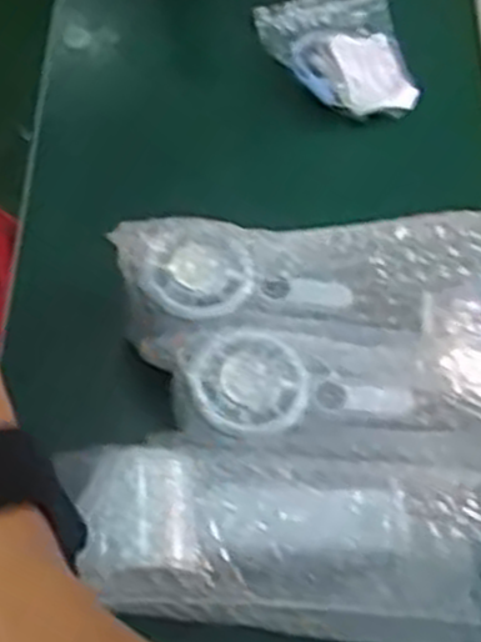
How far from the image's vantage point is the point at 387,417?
1.589 ft

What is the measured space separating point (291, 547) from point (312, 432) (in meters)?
0.059

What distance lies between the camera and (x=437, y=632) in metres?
0.455

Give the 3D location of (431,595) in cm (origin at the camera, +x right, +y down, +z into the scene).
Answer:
(8.6, 12.3, 45.0)

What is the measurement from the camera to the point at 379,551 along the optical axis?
45.2cm

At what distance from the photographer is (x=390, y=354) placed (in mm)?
480

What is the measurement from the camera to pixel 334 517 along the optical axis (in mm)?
458

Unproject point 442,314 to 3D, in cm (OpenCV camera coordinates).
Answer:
(10.5, -0.4, 51.6)

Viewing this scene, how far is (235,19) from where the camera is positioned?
698 millimetres

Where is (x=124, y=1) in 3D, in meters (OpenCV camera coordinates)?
(-0.088, -0.241, 0.735)

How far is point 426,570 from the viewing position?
17.76 inches

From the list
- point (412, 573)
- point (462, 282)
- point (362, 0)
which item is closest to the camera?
point (412, 573)

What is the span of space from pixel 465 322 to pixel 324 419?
9.6cm

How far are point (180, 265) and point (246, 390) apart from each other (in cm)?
7.6

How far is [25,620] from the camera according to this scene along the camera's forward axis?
0.799ft

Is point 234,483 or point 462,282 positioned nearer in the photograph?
point 234,483

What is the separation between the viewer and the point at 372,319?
0.520 meters

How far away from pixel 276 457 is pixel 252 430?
1.7 centimetres

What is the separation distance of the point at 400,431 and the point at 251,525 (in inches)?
3.49

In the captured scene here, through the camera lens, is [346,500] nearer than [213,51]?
Yes

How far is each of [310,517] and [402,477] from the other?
54mm

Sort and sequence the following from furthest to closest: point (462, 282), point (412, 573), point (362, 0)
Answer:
point (362, 0) → point (462, 282) → point (412, 573)

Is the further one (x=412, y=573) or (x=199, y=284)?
(x=199, y=284)
